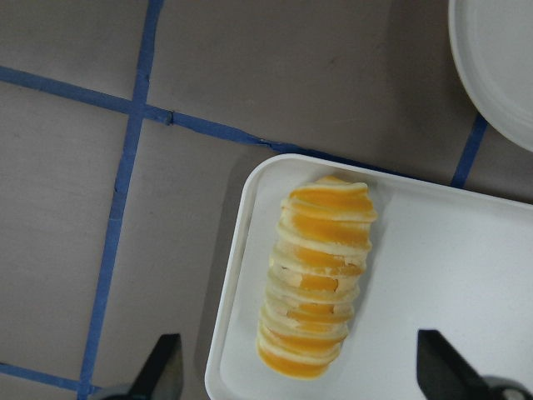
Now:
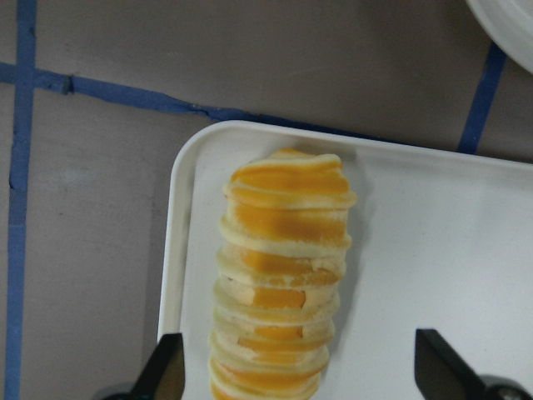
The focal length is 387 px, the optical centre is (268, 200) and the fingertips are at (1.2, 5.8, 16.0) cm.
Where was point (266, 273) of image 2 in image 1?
[313, 264]
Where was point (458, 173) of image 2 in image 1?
[450, 201]
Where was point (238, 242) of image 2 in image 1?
[294, 241]
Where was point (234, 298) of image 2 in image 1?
[286, 282]
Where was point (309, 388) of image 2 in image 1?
[333, 353]
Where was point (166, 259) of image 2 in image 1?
[232, 252]
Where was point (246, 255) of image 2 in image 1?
[299, 251]
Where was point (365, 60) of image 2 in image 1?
[388, 116]
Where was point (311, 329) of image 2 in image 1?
[339, 308]
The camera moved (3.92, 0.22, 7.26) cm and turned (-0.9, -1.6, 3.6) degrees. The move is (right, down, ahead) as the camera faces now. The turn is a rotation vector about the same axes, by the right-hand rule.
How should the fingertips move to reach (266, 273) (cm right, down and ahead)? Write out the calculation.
Same point in image 1: (313, 264)
Lens distortion: small
Corrected for the turn = (313, 264) rotated by (0.9, 1.6, -3.6) degrees = (328, 255)
Disparity in x = 328 − 266 = 62 px
Pixels from centre = 328 − 268 = 60 px
Depth = (focal length × move right − pixels from centre × move ahead) ÷ disparity = (387 × 3.92 − 60 × 7.26) ÷ 62 = (1517.04 − 435.6) ÷ 62 = 1081.44 ÷ 62 = 17.4 cm
Right of the camera = (x − centre x) × depth ÷ focal length = (266 − 268) × 17.4 ÷ 387 = -0.1 cm
Down from the camera = (y − centre y) × depth ÷ focal length = (273 − 200) × 17.4 ÷ 387 = 3.3 cm
Offset = (right, down, depth) − fingertips = (-0.1, 3.3, 17.4) − (1.2, 5.8, 16.0) = (-1.3, -2.5, 1.4) cm
Between the fingers? no
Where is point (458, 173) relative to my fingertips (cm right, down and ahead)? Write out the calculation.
Same point in image 1: (450, 201)
Lens distortion: small
Corrected for the turn = (450, 201) rotated by (0.9, 1.6, -3.6) degrees = (463, 183)
Disparity in y = 183 − 173 = 10 px
Pixels from centre = 183 − 200 = -17 px
Depth = (focal length × move down − pixels from centre × move ahead) ÷ disparity = (387 × 0.22 − (-17) × 7.26) ÷ 10 = (85.14 − (-123.42)) ÷ 10 = 208.56 ÷ 10 = 20.9 cm
Right of the camera = (x − centre x) × depth ÷ focal length = (458 − 268) × 20.9 ÷ 387 = 10.3 cm
Down from the camera = (y − centre y) × depth ÷ focal length = (173 − 200) × 20.9 ÷ 387 = -1.5 cm
Offset = (right, down, depth) − fingertips = (10.3, -1.5, 20.9) − (1.2, 5.8, 16.0) = (9.1, -7.3, 4.9) cm
Between the fingers? no
